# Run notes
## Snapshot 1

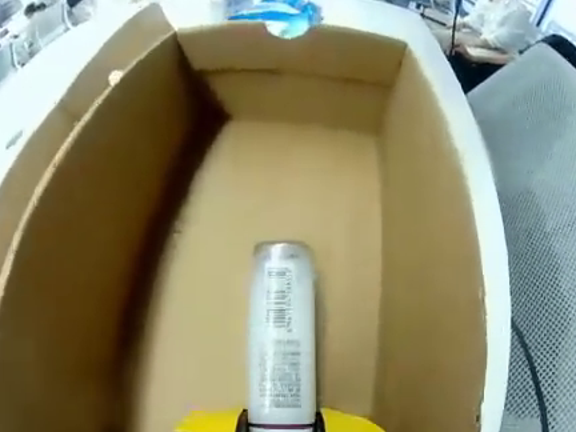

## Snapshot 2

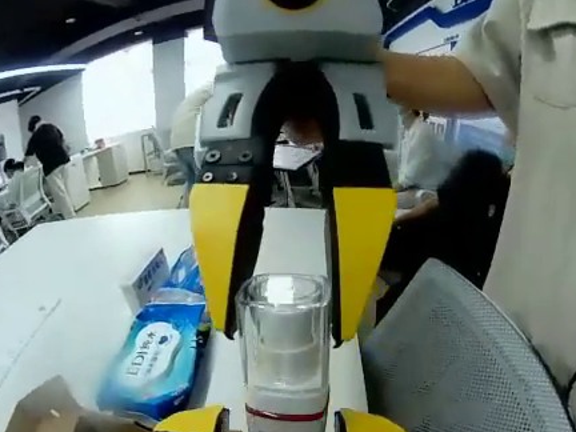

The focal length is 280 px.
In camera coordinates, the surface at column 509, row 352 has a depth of 16.8 cm.
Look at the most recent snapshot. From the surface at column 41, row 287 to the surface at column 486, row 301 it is 80.0 cm.
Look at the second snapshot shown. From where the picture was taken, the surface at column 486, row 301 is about 21.7 cm away.
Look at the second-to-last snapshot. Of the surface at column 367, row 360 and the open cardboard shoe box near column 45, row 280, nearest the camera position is the open cardboard shoe box near column 45, row 280.
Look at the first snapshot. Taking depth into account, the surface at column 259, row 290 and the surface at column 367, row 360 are 7.4 cm apart.
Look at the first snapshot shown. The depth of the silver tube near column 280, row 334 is 10.3 cm.
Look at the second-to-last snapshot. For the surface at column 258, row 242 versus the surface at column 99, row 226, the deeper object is the surface at column 258, row 242.
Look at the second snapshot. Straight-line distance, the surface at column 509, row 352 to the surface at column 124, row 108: 512.9 cm.
